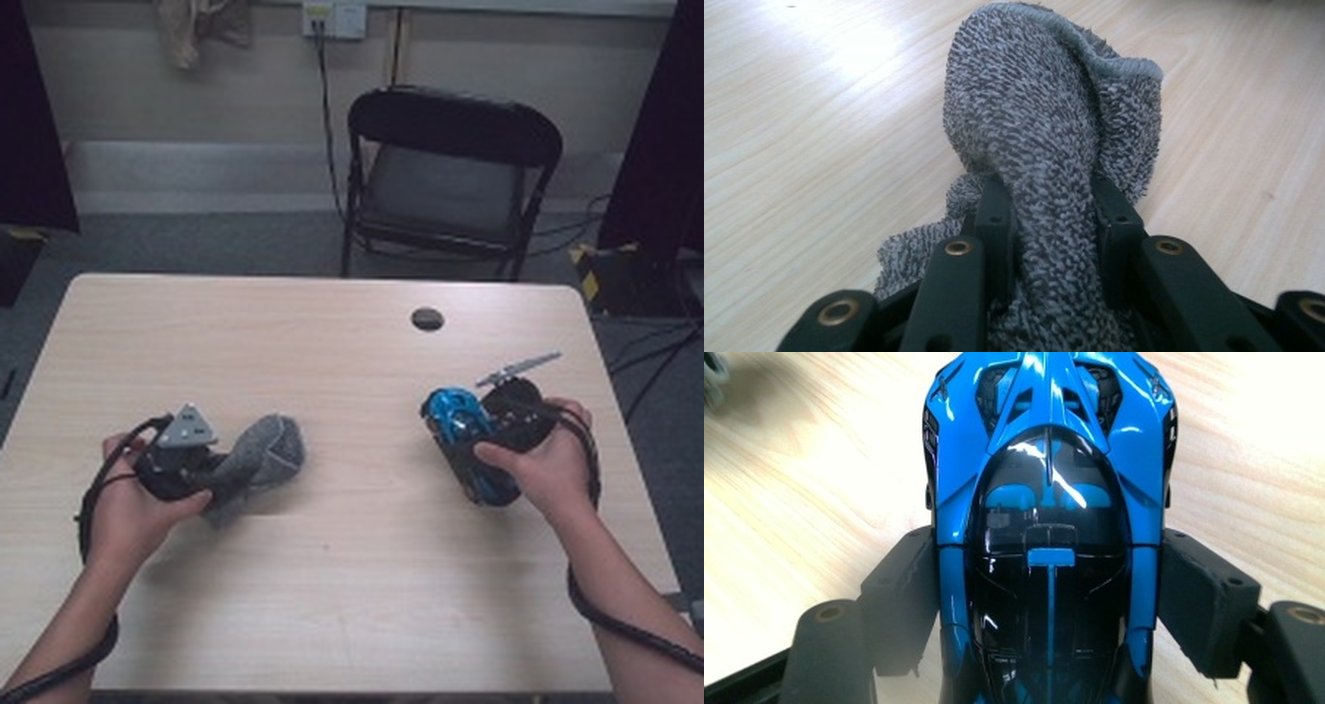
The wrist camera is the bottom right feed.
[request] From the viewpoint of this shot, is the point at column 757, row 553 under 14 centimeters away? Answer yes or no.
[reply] No
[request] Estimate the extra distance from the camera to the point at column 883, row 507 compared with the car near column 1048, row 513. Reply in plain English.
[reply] Around 10.0 centimeters deeper.
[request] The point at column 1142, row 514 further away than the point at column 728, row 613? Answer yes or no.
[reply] No
